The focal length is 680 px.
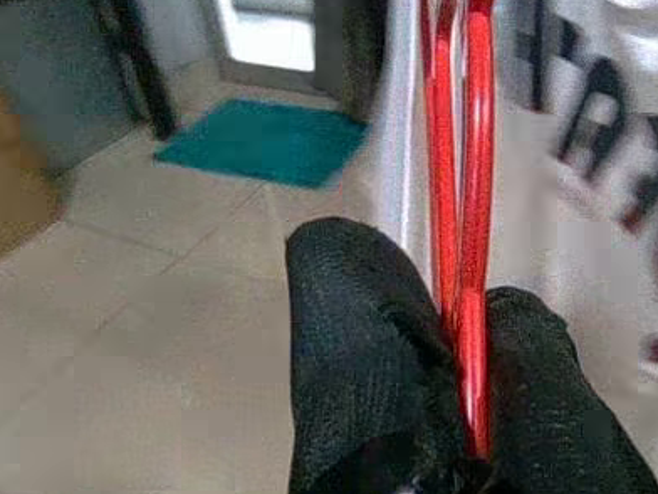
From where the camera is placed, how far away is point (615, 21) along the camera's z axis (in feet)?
1.465

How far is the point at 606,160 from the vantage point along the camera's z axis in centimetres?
50.4

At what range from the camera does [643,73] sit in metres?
0.439

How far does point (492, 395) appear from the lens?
2.62 inches

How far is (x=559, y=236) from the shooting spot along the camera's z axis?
0.585 meters

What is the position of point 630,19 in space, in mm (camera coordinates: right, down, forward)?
(202, -153, 433)

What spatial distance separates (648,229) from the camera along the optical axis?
1.560ft

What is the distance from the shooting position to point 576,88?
1.671ft

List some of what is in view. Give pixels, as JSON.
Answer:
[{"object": "red hanger", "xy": [462, 165]}]

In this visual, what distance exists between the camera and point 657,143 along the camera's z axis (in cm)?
44.7
